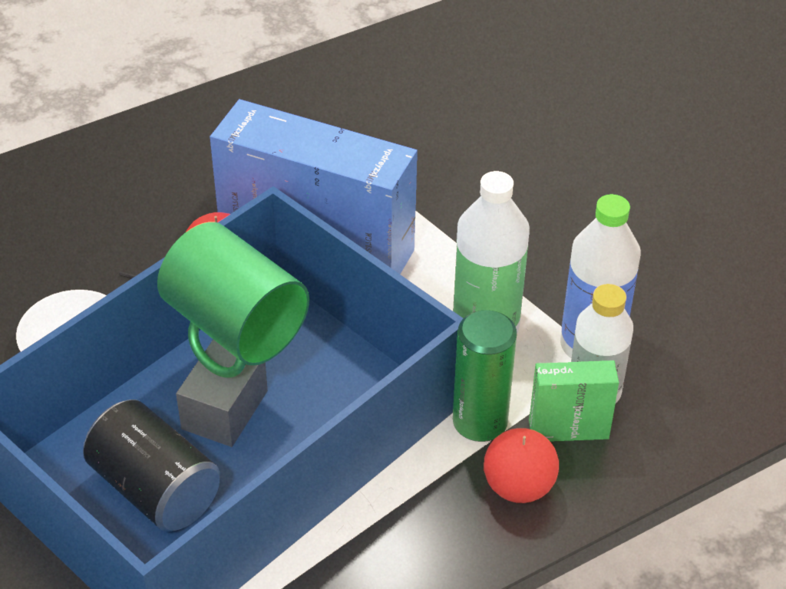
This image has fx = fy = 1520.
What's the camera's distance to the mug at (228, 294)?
134 centimeters

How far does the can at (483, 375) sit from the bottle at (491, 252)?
13 centimeters

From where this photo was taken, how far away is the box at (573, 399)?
140 centimeters

